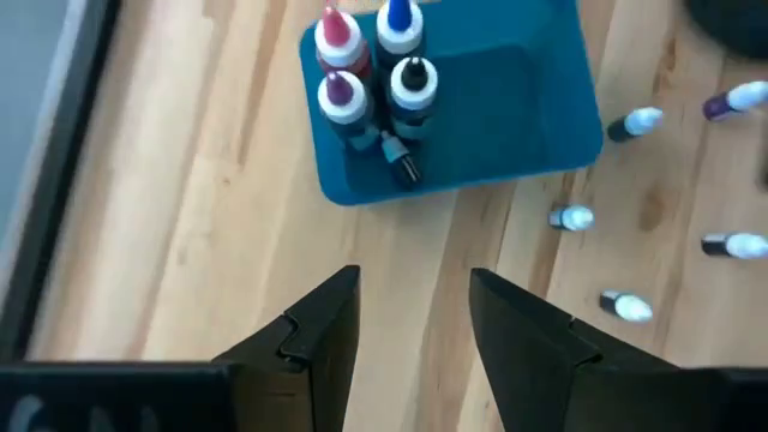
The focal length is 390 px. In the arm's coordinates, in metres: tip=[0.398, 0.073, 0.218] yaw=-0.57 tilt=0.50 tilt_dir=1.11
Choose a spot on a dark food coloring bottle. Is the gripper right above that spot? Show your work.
Dark food coloring bottle: pixel (345, 101)
Spot straight below the gripper: (415, 280)
Error right in the image ~ -0.040 m
Error up in the image ~ 0.103 m
Image right, in the arm's axes = (cos(yaw), sin(yaw)) = (cos(-0.57), sin(-0.57)) = (0.842, -0.540)
Image up, in the arm's axes = (-sin(yaw), cos(yaw)) = (0.540, 0.842)
Move = error right * image right + error up * image up = -0.040 * (0.842, -0.540) + 0.103 * (0.540, 0.842) = (0.022, 0.108) m
Goal = tip + move = (0.398, 0.073) + (0.022, 0.108) = (0.420, 0.181) m
Length of the move = sqrt(0.022**2 + 0.108**2) = 0.110 m
Lined up (within 0.02 m)? 0.110 >= 0.02, so no
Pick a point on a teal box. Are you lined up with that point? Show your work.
Teal box: pixel (516, 126)
Spot straight below the gripper: (415, 280)
Error right in the image ~ 0.082 m
Error up in the image ~ 0.122 m
Image right, in the arm's axes = (cos(yaw), sin(yaw)) = (cos(-0.57), sin(-0.57)) = (0.842, -0.540)
Image up, in the arm's axes = (-sin(yaw), cos(yaw)) = (0.540, 0.842)
Move = error right * image right + error up * image up = 0.082 * (0.842, -0.540) + 0.122 * (0.540, 0.842) = (0.135, 0.058) m
Goal = tip + move = (0.398, 0.073) + (0.135, 0.058) = (0.533, 0.131) m
Length of the move = sqrt(0.135**2 + 0.058**2) = 0.147 m
Lined up (within 0.02 m)? 0.147 >= 0.02, so no
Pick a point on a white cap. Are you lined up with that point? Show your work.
White cap: pixel (643, 119)
Spot straight below the gripper: (415, 280)
Error right in the image ~ 0.162 m
Error up in the image ~ 0.111 m
Image right, in the arm's axes = (cos(yaw), sin(yaw)) = (cos(-0.57), sin(-0.57)) = (0.842, -0.540)
Image up, in the arm's axes = (-sin(yaw), cos(yaw)) = (0.540, 0.842)
Move = error right * image right + error up * image up = 0.162 * (0.842, -0.540) + 0.111 * (0.540, 0.842) = (0.196, 0.006) m
Goal = tip + move = (0.398, 0.073) + (0.196, 0.006) = (0.594, 0.079) m
Length of the move = sqrt(0.196**2 + 0.006**2) = 0.196 m
Lined up (within 0.02 m)? 0.196 >= 0.02, so no
